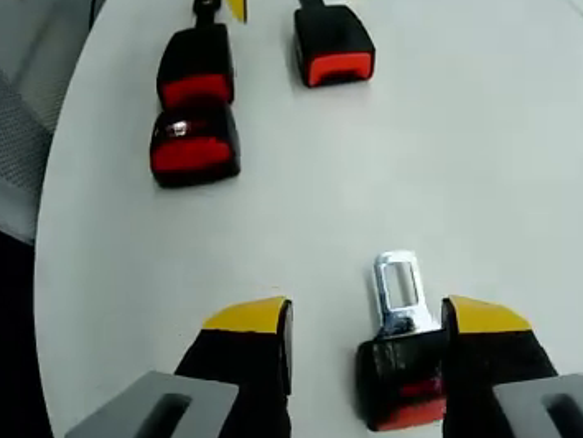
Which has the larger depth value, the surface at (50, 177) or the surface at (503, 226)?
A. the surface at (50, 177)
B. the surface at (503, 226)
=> A
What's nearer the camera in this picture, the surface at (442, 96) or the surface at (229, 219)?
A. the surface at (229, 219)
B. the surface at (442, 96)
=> A
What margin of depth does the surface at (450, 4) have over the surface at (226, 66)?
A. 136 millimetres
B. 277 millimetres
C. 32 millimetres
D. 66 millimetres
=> D
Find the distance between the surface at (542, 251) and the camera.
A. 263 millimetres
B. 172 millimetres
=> B
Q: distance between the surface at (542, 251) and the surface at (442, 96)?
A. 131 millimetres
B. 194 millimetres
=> A
